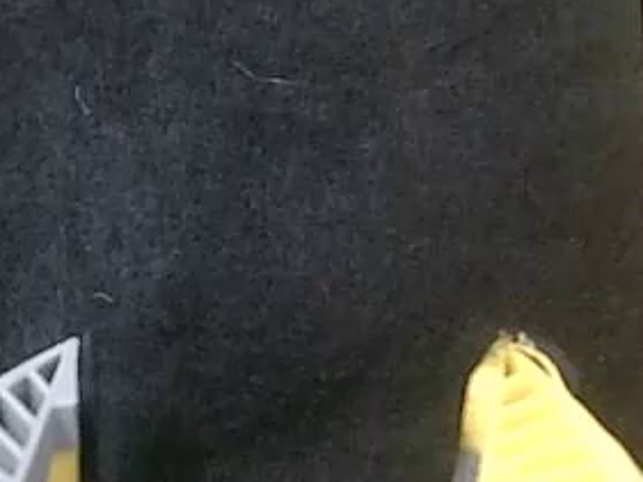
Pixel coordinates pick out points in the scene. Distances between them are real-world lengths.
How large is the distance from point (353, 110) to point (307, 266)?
0.84 inches

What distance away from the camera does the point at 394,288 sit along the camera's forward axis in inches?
5.46

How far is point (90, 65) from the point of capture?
135mm

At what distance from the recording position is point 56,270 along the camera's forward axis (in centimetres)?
13.3

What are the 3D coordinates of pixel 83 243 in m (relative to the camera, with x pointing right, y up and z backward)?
(-0.031, 0.000, -0.134)

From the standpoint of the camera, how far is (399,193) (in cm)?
14.0

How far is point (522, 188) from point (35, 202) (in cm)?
6.4

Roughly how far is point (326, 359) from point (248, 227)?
20mm

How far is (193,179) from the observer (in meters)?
0.136

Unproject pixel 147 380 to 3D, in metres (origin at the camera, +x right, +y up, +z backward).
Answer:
(-0.022, -0.018, -0.134)

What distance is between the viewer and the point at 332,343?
0.137 m

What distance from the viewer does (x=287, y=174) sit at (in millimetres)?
138

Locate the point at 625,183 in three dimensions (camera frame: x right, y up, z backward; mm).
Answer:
(39, 8, -144)

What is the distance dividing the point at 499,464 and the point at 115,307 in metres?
0.052

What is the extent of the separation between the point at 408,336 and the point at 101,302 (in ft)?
0.131

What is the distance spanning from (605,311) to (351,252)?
3.3 cm

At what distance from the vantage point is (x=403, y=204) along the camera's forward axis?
13.9cm

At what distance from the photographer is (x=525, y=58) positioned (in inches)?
5.63
